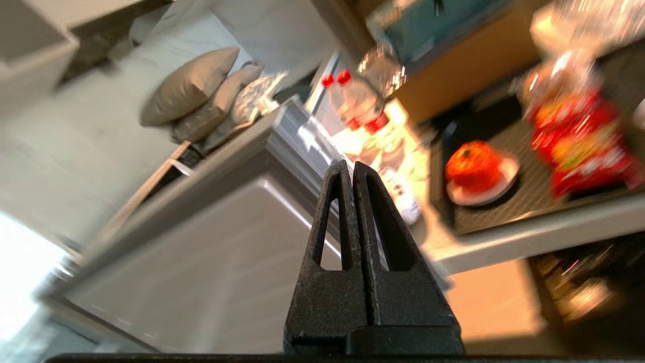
Is point <123, 294> nearer the camera than point <217, 230>, or is it the reverse?
Answer:
point <217, 230>
Along the optical axis, what's the offset from point <214, 253> to point <486, 203>?
Answer:
72 millimeters
Give me the direct distance from point <480, 334> to point <309, 168>.
Answer:
1170 millimeters
Work out which of point <276, 272> and point <480, 334> is closer to the camera.
Answer:
point <276, 272>
Give me the direct distance from point <214, 253> to point <217, 230>.
Answer:
49 millimeters
Point <309, 168> — depth?
Answer:
337 millimeters
Point <486, 203> is how far from point <276, 272>?
Answer:
337 millimeters
